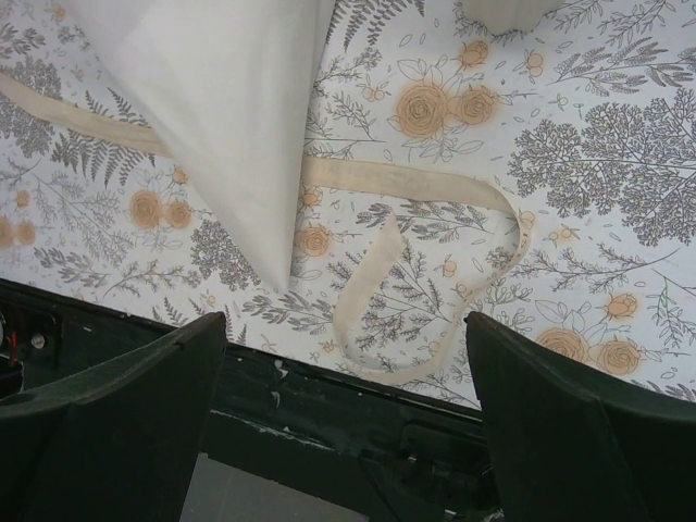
[INFO] distance camera to the surface at (x=588, y=57) (mm): 303
[INFO] estimated depth of the surface at (x=194, y=358) (mm): 118
[INFO] the surface at (x=619, y=138) depth value (mm): 303
[INFO] estimated depth of the surface at (x=542, y=505) (mm): 90
